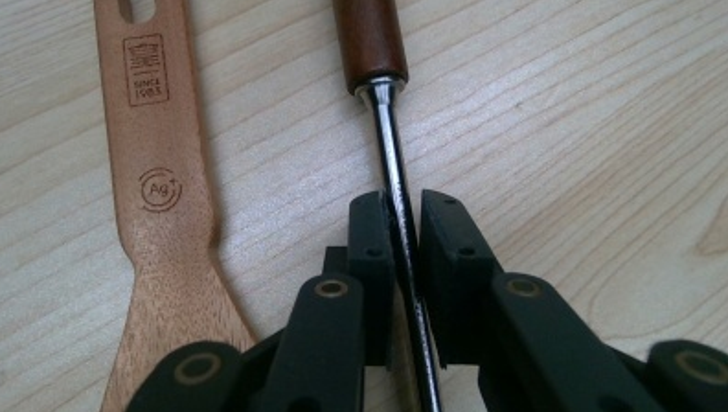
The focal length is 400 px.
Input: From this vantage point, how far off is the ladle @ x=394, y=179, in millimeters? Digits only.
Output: 91
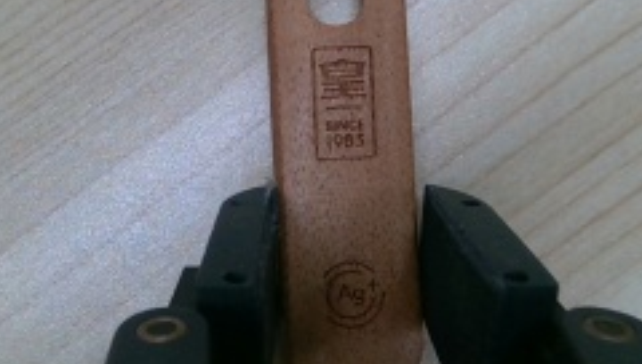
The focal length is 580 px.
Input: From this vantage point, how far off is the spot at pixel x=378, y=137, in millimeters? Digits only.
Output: 90
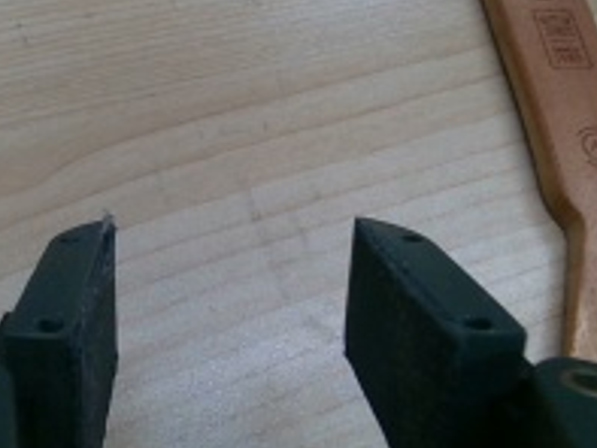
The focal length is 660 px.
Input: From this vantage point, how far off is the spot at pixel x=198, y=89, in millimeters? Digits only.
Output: 169
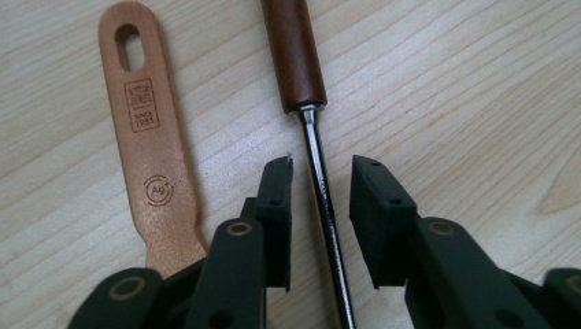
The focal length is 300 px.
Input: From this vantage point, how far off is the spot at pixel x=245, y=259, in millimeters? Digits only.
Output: 60
